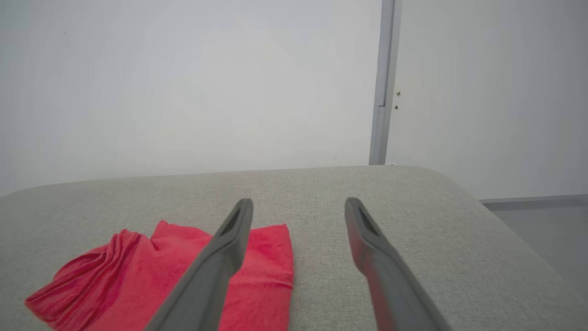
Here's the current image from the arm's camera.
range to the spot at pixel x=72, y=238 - 12.7 in.
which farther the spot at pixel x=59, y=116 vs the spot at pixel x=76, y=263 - The spot at pixel x=59, y=116.
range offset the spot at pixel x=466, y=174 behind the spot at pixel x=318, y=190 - 13.8 in.
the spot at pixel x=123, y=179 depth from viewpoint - 20.2 in.
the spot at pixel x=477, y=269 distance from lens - 9.4 in.
